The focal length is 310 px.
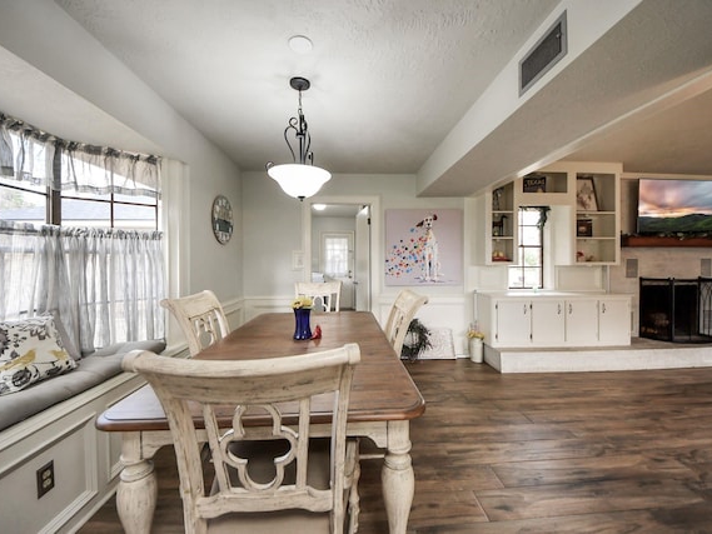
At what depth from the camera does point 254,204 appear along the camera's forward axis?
3.94 metres

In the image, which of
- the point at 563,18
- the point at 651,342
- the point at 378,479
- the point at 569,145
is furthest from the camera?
the point at 651,342

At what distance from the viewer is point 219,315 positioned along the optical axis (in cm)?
202

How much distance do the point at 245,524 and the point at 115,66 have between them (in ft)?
7.34

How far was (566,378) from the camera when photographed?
124 inches

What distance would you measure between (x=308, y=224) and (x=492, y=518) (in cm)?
329

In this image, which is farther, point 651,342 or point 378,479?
point 651,342

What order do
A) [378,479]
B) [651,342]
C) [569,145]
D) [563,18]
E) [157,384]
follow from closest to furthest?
[157,384]
[563,18]
[378,479]
[569,145]
[651,342]

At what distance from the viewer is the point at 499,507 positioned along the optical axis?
1511 mm

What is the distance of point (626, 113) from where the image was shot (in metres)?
1.63

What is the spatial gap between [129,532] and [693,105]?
4.20 m

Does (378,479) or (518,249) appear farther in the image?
(518,249)

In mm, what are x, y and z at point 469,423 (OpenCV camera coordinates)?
(867, 1183, 2287)

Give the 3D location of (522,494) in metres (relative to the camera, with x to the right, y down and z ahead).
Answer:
(0.88, 1.20, 1.58)

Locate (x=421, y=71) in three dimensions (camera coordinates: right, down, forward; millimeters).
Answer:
(387, -1150, 1786)

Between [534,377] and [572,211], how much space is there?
204cm

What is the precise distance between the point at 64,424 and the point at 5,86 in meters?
1.55

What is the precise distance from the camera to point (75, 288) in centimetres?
197

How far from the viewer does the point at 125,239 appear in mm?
2228

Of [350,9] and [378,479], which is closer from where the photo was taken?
[350,9]

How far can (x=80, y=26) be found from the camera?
148 centimetres

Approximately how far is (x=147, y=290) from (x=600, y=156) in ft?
15.7

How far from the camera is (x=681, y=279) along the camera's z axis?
3.92 metres
